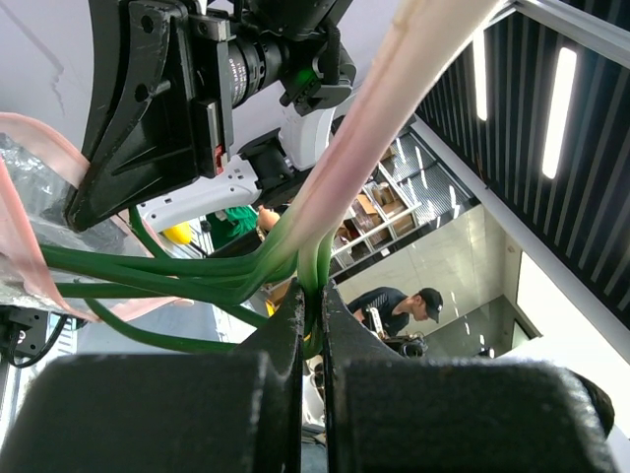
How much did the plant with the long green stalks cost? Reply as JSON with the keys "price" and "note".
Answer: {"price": null, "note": "I can't tell the price from the photo."}
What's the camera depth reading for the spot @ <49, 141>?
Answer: 17.8 centimeters
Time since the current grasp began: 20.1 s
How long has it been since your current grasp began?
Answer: 20.1 seconds
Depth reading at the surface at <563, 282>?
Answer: 427.0 centimeters
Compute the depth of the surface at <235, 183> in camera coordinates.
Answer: 52.8 centimeters
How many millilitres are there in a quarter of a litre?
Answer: 250 millilitres
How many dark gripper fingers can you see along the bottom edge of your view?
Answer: Two fingers
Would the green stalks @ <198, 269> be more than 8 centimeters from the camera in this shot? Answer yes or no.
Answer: yes
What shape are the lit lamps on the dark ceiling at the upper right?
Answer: They are long, narrow rectangles.
